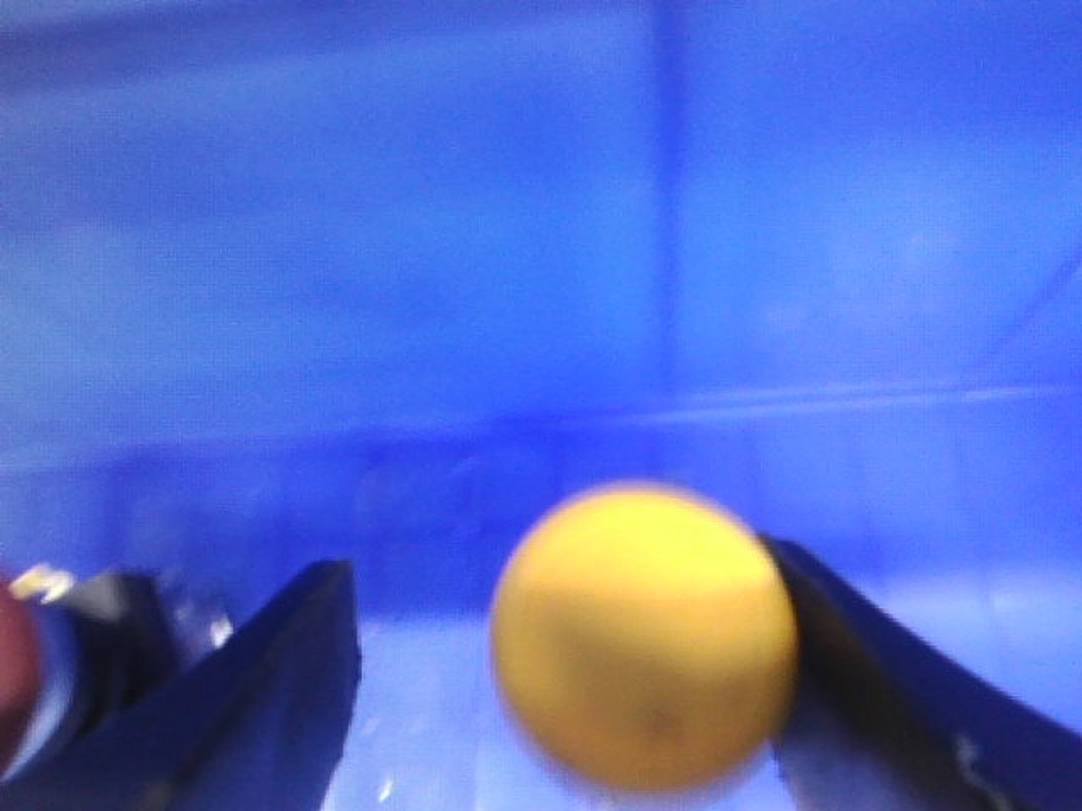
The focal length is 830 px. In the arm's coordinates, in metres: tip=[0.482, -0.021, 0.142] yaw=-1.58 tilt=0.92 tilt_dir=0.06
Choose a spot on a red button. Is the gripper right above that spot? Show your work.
Red button: pixel (24, 634)
Going straight down, the gripper lands at: (557, 614)
Offset right in the picture ≈ -0.078 m
Offset up in the picture ≈ 0.000 m
Picture right, in the arm's axes = (cos(yaw), sin(yaw)) = (cos(-1.58), sin(-1.58)) = (-0.009, -1.000)
Picture up, in the arm's axes = (-sin(yaw), cos(yaw)) = (1.000, -0.009)
Move = offset right * picture right + offset up * picture up = -0.078 * (-0.009, -1.000) + 0.000 * (1.000, -0.009) = (0.001, 0.078) m
Goal = tip + move = (0.482, -0.021) + (0.001, 0.078) = (0.483, 0.057) m
Length of the move = sqrt(0.001^2 + 0.078^2) = 0.078 m
Lined up (within 0.02 m)? 0.078 >= 0.02, so no
